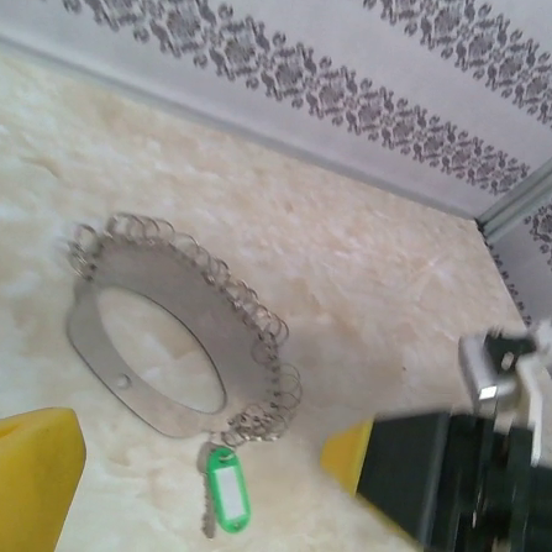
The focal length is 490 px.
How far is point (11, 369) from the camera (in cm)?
26.8
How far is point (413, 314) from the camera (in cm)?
52.5
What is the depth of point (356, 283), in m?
0.497
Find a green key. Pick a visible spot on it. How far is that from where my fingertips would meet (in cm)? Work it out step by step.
Where the fingertips would meet: at (325, 437), depth ≈ 9.4 cm
Green key: at (224, 468), depth ≈ 30.3 cm
Forward = object depth - fingertip depth = 30.3 - 9.4 = 20.9 cm
Right of the fingertips ≈ -6.2 cm
Down from the fingertips ≈ 9.7 cm
Total distance = √(forward² + right² + down²) = √(20.9² + (-6.2)² + 9.7²) = 23.9 cm
